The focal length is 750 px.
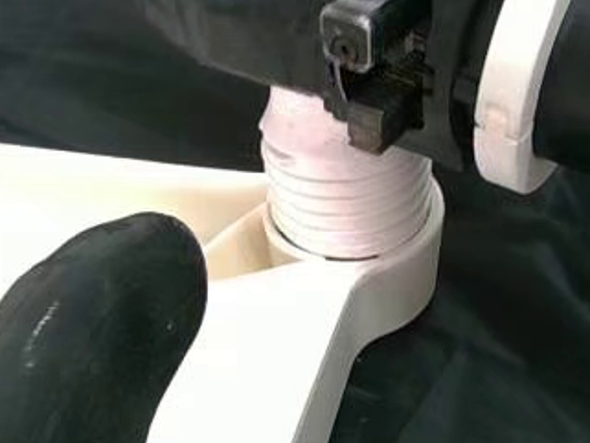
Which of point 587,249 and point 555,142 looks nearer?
point 555,142

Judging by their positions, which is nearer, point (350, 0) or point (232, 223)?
point (350, 0)

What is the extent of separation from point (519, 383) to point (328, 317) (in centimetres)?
6.0

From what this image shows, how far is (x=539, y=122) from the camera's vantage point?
0.436ft

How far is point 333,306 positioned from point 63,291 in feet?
0.46

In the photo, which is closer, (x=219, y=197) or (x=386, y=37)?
(x=386, y=37)

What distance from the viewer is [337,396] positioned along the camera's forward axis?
0.685 ft

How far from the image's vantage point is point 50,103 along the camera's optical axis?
0.34 metres

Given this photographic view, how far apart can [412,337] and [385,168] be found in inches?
2.44

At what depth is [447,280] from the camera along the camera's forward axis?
245 millimetres

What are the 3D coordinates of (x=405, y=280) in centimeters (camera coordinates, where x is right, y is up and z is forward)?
(3.3, -1.7, 21.9)

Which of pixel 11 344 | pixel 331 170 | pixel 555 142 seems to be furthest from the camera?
pixel 331 170

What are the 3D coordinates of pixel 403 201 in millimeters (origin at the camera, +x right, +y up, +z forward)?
(30, 6, 207)

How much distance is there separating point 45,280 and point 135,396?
15 mm

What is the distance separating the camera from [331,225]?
20.9cm

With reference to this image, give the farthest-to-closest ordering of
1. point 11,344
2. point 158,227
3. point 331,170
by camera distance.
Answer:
point 331,170, point 158,227, point 11,344

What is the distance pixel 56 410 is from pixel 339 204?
0.14 meters

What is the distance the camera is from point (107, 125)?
319mm

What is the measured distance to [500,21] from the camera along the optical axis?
0.423 ft

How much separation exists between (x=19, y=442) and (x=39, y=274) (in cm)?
2.2

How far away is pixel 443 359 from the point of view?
22.4 centimetres

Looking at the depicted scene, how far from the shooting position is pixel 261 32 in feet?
0.52

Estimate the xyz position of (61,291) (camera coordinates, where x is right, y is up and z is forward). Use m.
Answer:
(-0.022, -0.007, 0.075)
